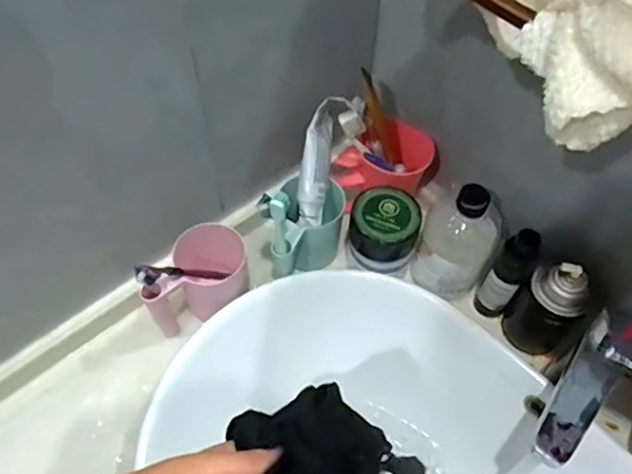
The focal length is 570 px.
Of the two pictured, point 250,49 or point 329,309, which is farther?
point 329,309

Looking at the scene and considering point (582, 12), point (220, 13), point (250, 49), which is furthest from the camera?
point (250, 49)

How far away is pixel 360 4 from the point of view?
585 millimetres

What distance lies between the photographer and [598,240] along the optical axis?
22.07 inches

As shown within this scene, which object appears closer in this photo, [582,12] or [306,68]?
[582,12]

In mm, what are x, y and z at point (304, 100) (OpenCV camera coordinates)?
(-13, -152, 633)

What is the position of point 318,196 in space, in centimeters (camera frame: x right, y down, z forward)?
(0.3, -4.5, 63.0)

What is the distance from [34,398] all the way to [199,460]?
27.9 cm

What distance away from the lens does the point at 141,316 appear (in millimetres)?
651

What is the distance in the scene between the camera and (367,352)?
640mm

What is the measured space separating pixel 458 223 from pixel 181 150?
0.298 m

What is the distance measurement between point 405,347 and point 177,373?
0.820ft

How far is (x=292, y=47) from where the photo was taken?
0.577m

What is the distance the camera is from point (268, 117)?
2.034 feet

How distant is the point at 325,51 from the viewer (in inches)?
23.75

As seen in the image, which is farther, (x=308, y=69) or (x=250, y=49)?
(x=308, y=69)

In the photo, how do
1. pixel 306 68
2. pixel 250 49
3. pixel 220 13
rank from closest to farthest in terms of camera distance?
1. pixel 220 13
2. pixel 250 49
3. pixel 306 68

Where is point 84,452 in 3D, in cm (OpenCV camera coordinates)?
(-23.6, 22.0, 57.7)

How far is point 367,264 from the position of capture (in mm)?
645

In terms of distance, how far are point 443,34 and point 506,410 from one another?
0.391 metres

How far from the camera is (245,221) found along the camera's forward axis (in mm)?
697

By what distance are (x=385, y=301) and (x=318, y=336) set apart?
0.273ft

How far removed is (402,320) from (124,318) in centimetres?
31.5
